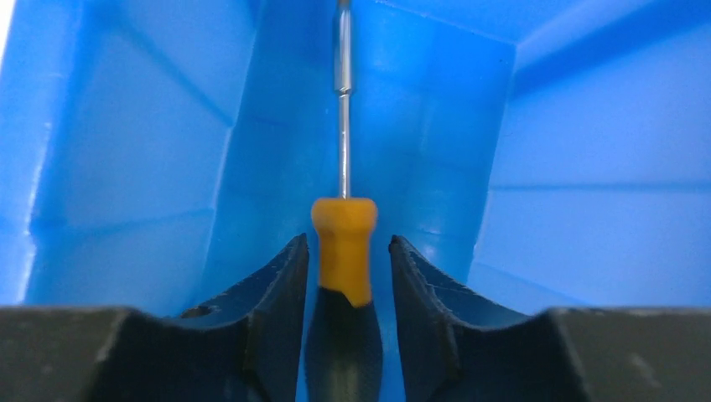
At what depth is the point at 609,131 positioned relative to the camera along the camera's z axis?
125 mm

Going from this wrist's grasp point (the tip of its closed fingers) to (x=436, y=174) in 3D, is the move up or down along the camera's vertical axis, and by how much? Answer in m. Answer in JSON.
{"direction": "up", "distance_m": 0.030}

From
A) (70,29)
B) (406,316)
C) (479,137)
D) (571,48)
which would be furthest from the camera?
(479,137)

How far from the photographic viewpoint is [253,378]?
2.55 inches

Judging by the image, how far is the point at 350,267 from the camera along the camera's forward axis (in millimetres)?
136

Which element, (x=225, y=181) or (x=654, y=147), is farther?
(x=225, y=181)

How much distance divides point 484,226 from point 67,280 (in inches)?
6.43

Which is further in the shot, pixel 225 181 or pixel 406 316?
pixel 225 181

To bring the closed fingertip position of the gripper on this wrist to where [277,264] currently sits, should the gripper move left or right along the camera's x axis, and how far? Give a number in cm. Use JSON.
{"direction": "left", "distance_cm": 2.1}

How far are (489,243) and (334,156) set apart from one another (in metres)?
0.085

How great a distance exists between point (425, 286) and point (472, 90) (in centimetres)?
12.3

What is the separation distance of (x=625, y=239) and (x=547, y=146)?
0.052 meters

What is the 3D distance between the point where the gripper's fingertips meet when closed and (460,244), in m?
0.063

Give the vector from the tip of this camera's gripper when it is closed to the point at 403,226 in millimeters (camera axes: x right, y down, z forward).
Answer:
(26, -5, 25)

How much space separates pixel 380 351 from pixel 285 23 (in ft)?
0.481

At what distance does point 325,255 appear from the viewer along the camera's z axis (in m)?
0.138

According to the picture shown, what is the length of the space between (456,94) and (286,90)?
0.269 ft

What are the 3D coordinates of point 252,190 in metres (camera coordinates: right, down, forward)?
(-0.046, -0.005, 0.164)

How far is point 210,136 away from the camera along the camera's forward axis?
137 mm

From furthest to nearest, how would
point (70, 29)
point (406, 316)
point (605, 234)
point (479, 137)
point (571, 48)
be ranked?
point (479, 137)
point (571, 48)
point (605, 234)
point (406, 316)
point (70, 29)

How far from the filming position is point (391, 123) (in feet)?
0.568

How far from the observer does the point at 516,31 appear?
17.2cm

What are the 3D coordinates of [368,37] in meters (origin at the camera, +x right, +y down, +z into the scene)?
(0.007, -0.078, 0.170)

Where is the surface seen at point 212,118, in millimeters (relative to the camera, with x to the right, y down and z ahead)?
(-53, -31, 135)

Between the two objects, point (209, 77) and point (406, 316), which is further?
point (209, 77)

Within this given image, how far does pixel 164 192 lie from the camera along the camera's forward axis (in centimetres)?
11.0

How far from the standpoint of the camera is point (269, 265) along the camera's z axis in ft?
0.355
